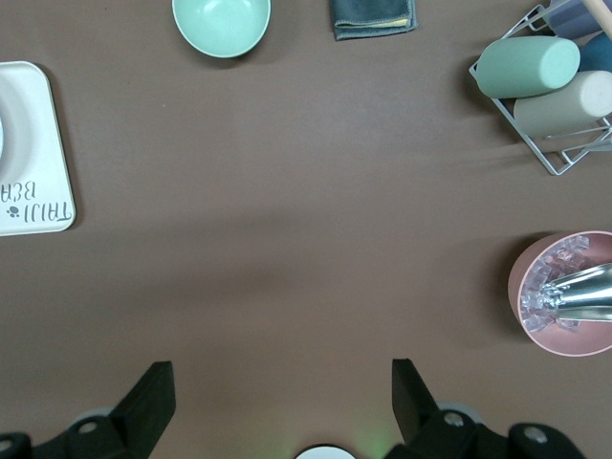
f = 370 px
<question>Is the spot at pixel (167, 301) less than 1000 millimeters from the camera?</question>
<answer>Yep.</answer>
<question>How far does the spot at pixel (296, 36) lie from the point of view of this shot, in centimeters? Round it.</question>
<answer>56 centimeters.</answer>
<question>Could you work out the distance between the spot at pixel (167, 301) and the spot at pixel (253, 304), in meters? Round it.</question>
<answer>0.15 meters.</answer>
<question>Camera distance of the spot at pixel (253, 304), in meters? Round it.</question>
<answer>0.64 meters.</answer>
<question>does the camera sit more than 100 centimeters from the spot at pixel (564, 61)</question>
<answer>Nope.</answer>
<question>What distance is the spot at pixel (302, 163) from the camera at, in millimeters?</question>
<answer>599 millimeters.</answer>
